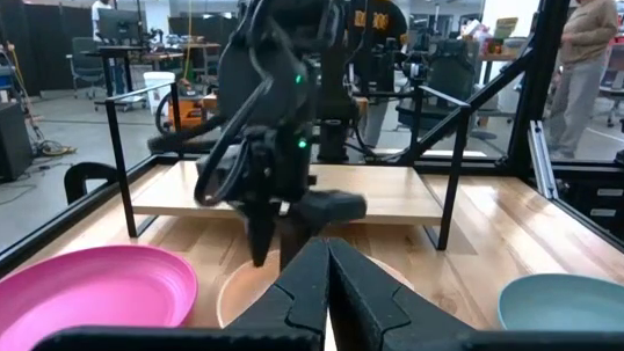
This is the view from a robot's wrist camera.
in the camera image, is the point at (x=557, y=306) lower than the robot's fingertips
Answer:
yes
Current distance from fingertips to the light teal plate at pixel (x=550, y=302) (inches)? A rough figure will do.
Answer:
approx. 15 inches
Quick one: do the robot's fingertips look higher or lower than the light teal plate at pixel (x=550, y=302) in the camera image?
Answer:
higher
